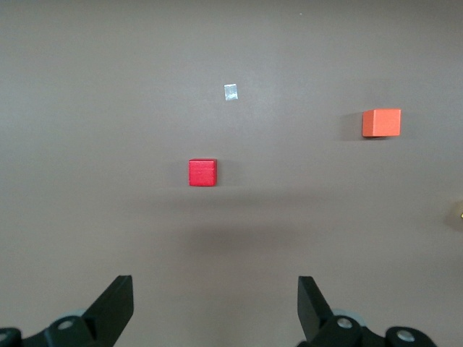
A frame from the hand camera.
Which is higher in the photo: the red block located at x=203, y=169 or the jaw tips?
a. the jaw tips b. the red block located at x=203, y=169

b.

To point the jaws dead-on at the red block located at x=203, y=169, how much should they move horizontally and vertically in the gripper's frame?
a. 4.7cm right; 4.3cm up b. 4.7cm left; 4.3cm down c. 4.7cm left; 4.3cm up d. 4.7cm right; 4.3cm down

c.

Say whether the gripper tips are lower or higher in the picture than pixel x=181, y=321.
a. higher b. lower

a.

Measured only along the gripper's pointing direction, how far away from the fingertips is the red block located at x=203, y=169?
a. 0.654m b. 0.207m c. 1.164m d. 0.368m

d.

